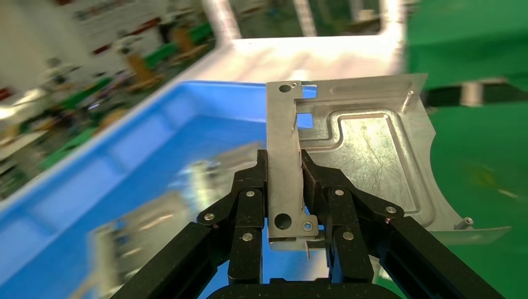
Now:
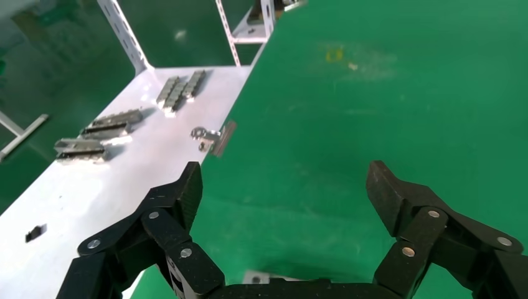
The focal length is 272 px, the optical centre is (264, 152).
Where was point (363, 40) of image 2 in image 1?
[513, 161]
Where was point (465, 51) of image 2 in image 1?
out of view
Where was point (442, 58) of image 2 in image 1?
out of view
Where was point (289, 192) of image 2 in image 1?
out of view
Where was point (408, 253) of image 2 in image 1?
on the gripper
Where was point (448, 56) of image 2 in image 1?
out of view
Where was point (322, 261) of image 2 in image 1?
out of view
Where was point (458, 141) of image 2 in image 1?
out of view
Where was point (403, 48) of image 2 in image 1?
out of view
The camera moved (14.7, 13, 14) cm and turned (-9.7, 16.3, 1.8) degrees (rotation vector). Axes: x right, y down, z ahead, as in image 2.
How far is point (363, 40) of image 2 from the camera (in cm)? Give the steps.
In image 1: (513, 161)
Lens distortion: small
Corrected for the turn = (513, 161) rotated by (9.7, -16.3, -1.8) degrees = (399, 112)
Shift in y = 112 - 40 = 72 px
Pixels from centre = 112 - 152 = -40 px
Depth = (focal length * move down - pixels from centre * move ahead) / shift = (272 * 13 - (-40) * 14) / 72 = (3536 - (-560)) / 72 = 4096 / 72 = 56.9 cm
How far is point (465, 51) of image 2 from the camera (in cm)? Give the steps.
In image 1: out of view, so can't triangulate
Estimated depth ~ 48.5 cm
